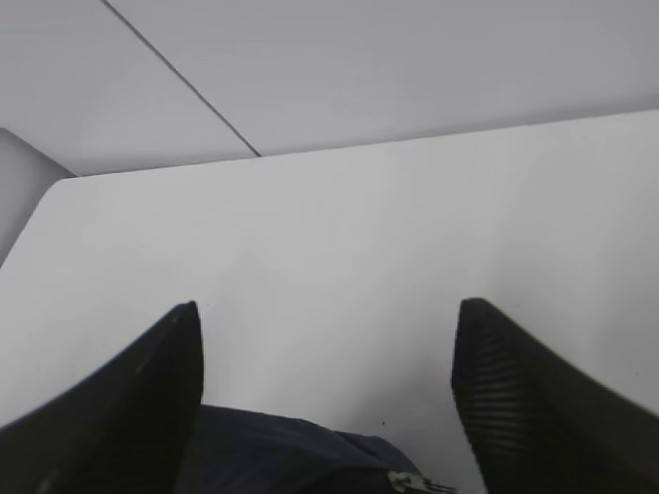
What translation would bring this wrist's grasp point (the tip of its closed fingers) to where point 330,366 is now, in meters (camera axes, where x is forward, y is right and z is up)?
(0.216, 0.000, -0.067)

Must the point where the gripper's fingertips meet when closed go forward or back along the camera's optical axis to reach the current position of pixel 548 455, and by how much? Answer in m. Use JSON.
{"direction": "back", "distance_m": 0.045}

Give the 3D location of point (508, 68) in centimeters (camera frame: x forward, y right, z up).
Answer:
(31.5, 10.9, 9.9)

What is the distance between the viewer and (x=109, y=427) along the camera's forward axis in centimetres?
7.2

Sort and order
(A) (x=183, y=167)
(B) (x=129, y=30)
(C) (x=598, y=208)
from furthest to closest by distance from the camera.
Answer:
1. (A) (x=183, y=167)
2. (B) (x=129, y=30)
3. (C) (x=598, y=208)

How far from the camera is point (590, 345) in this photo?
260mm

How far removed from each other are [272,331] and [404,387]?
118mm

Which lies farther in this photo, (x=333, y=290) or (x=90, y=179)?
(x=90, y=179)

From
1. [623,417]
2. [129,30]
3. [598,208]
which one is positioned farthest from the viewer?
[129,30]

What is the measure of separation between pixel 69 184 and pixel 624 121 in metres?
0.673

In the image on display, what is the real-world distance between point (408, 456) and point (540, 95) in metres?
0.236

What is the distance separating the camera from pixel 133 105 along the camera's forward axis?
491mm

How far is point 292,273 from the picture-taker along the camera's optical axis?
0.399 m

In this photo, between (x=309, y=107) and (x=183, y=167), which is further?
(x=183, y=167)

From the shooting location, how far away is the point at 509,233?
31.6 cm

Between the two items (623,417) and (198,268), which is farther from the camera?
(198,268)

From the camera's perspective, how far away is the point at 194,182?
54.2 centimetres

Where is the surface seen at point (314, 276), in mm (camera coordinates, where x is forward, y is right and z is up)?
(385, -13, -37)

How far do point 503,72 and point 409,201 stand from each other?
4.21 inches

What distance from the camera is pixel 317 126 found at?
43.0cm

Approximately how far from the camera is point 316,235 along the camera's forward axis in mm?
406

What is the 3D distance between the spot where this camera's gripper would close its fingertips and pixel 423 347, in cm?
20.2

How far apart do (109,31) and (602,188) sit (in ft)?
1.202

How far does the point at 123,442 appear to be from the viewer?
0.077 m

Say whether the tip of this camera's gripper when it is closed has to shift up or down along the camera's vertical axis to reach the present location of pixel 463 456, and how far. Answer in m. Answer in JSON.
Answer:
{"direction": "down", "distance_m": 0.094}

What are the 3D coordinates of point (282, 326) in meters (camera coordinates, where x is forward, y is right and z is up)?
(0.377, -0.037, -0.074)

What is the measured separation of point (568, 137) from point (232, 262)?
28.1cm
